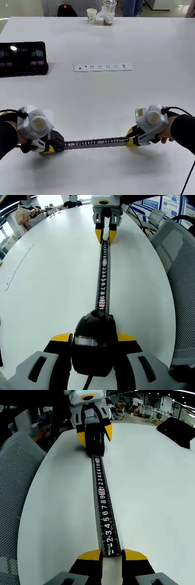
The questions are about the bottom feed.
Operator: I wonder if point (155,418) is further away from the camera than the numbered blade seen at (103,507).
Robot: yes
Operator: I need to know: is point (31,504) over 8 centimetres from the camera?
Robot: yes
